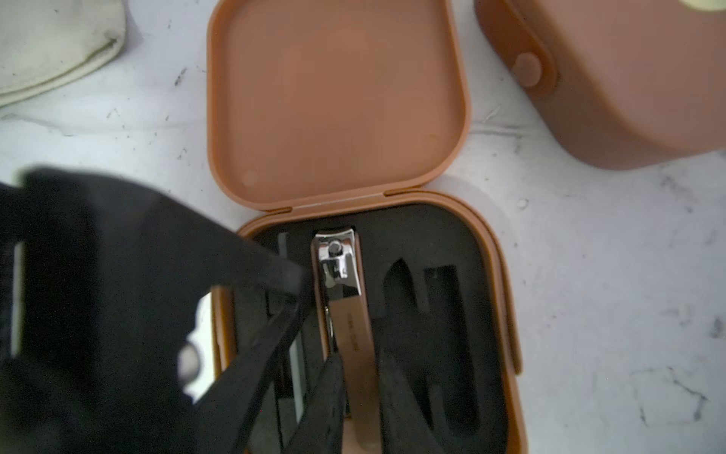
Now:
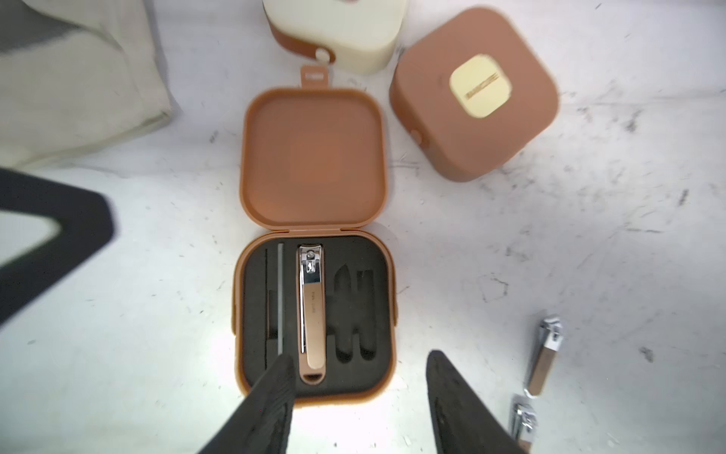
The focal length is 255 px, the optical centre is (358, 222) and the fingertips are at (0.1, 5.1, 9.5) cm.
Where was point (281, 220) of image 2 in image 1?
[279, 193]
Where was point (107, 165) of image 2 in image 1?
[49, 117]
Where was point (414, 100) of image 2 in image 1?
out of view
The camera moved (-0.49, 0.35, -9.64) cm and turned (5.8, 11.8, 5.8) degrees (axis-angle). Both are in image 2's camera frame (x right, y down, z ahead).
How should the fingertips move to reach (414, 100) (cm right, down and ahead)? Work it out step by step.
Match in image 1: out of view, so can't triangulate
Depth by eye ~ 18.4 cm
Right of the camera ~ 4.0 cm
Down from the camera ~ -8.2 cm
Offset = (right, down, depth) - fingertips = (4.0, -8.2, 18.4) - (0.1, 5.1, 9.5) = (3.9, -13.3, 8.9) cm
Between the fingers? no
